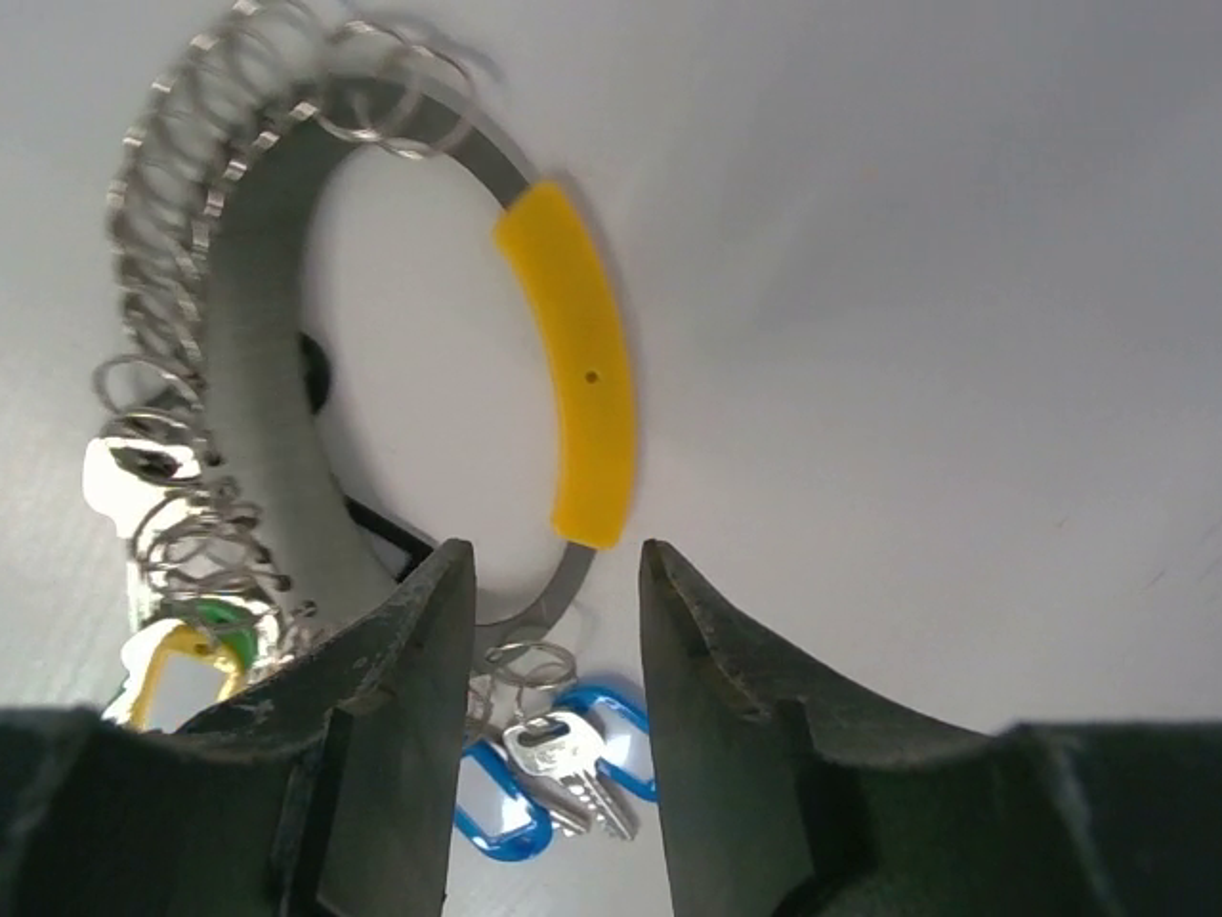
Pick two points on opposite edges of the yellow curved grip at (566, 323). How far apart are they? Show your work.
Actual span ≈ 8.4 cm
Opposite edges: (538, 184), (611, 545)
Span in pixels = √((611 − 538)² + (545 − 184)²) = 368 px
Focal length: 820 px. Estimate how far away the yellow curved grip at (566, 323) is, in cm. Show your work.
Distance from the camera = focal length × actual span ÷ span in pixels = 820 × 8.4 ÷ 368 = 18.7 cm
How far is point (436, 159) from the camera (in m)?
0.165
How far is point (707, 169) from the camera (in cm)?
17.0
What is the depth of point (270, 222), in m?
0.166
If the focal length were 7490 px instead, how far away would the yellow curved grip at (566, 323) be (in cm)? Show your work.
Distance from the camera = focal length × actual span ÷ span in pixels = 7490 × 8.4 ÷ 368 = 171.0 cm
